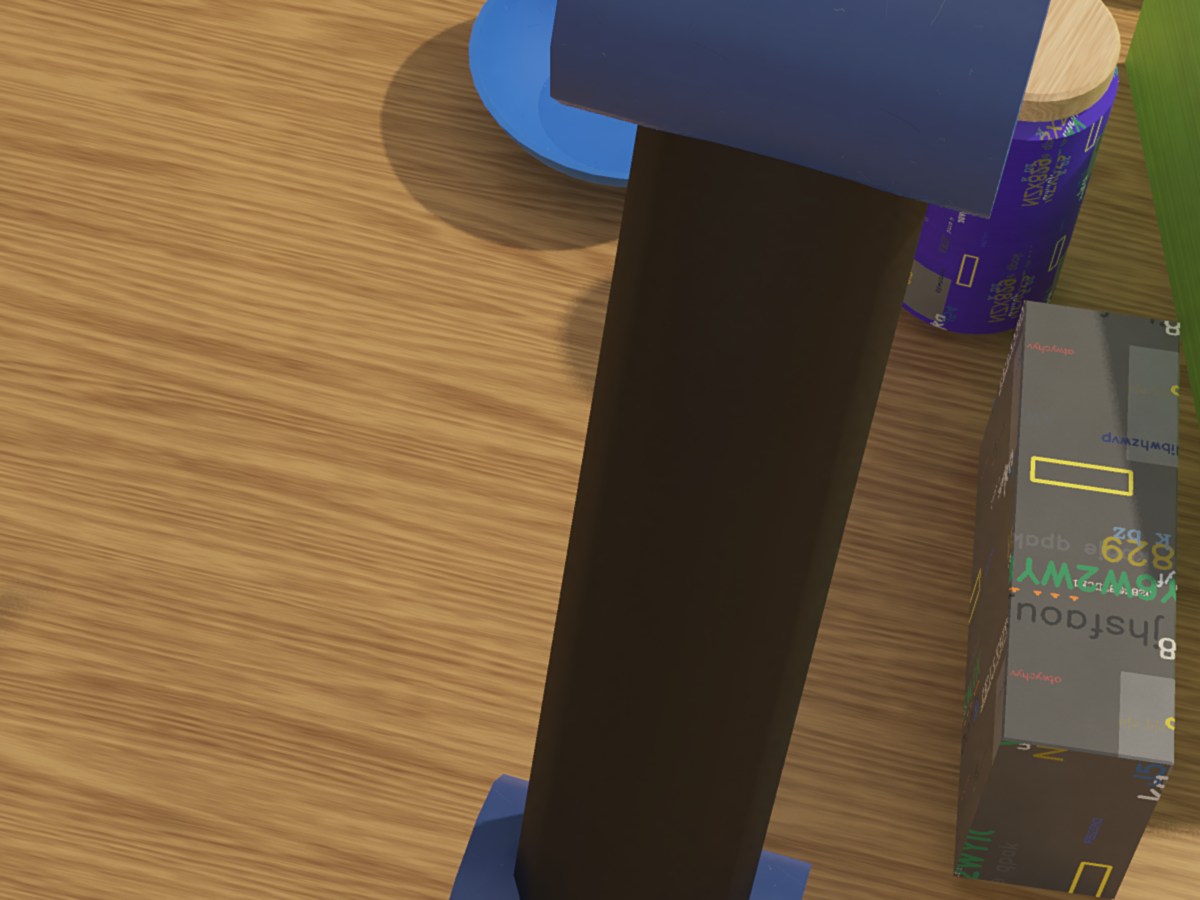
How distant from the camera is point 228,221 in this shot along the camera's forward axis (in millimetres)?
1276

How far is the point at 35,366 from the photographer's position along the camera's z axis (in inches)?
48.25

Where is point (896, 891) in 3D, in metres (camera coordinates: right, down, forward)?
(0.105, 0.157, 1.119)

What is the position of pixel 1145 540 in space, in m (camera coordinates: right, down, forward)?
(0.190, 0.032, 1.101)

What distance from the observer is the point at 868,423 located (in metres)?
0.76

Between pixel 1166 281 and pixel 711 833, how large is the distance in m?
0.52

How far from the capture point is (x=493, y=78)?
4.282 ft

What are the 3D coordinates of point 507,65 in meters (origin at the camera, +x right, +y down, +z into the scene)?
(-0.039, -0.161, 1.318)

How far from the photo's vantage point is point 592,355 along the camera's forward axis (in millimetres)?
1251

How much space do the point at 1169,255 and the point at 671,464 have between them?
1.946 feet

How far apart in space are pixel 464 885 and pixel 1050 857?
27.5cm

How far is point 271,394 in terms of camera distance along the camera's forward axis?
1227 millimetres

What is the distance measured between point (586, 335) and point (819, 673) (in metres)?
0.18

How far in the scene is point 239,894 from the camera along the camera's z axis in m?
1.10

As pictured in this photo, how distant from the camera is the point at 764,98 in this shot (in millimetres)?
655

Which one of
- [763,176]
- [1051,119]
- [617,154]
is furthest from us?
[617,154]

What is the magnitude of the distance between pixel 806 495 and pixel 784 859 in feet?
0.72

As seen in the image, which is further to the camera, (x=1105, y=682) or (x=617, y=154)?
(x=617, y=154)

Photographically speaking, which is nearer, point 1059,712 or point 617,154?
point 1059,712

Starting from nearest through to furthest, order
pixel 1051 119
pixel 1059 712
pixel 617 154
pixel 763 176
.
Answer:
pixel 763 176 → pixel 1059 712 → pixel 1051 119 → pixel 617 154

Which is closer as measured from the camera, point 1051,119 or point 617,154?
point 1051,119

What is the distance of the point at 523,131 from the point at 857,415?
0.57 metres

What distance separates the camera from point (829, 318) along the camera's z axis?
0.71 m
